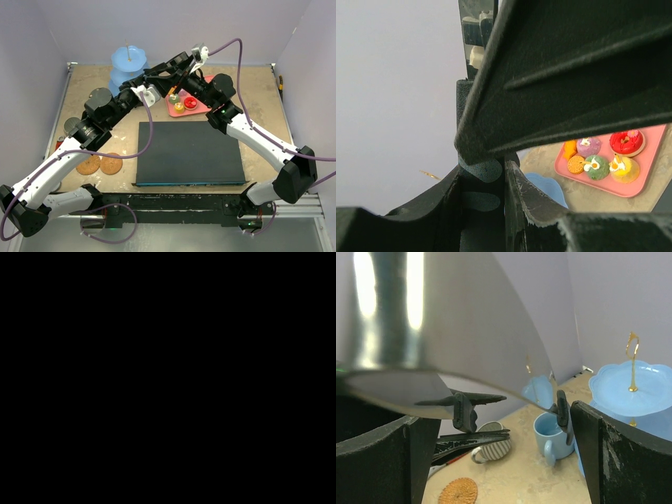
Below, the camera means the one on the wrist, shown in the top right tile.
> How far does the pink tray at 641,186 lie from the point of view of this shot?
The depth is 42.4 centimetres.
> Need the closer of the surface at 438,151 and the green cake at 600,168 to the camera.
the green cake at 600,168
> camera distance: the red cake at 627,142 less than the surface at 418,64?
yes
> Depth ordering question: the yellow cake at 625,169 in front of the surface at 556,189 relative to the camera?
yes
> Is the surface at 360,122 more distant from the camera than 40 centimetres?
yes
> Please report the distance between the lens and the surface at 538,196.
The surface at 538,196 sits about 8.4 centimetres away.
